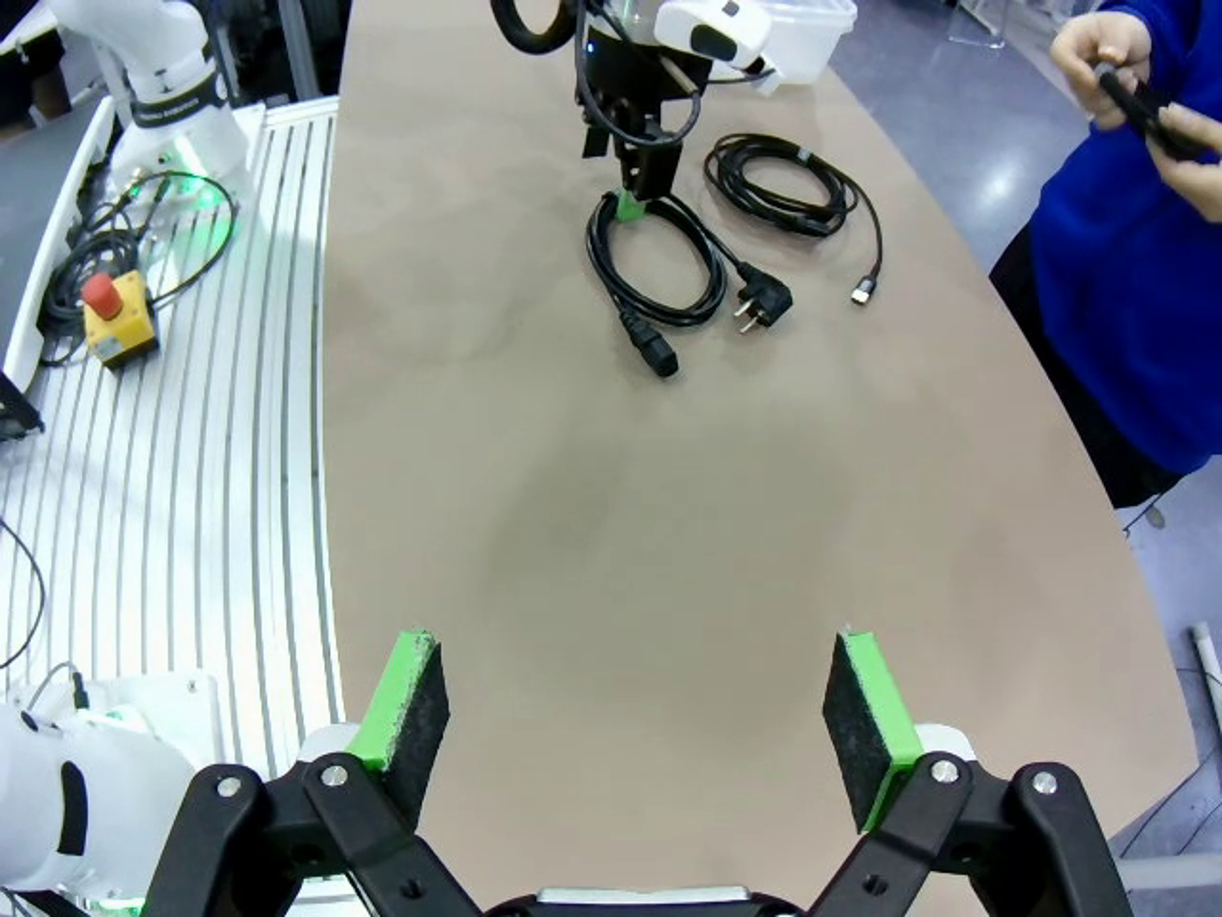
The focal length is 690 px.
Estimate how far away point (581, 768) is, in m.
0.36
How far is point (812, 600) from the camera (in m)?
0.42
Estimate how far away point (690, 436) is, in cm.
46.6
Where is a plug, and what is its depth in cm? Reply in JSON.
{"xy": [766, 297], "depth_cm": 49.4}
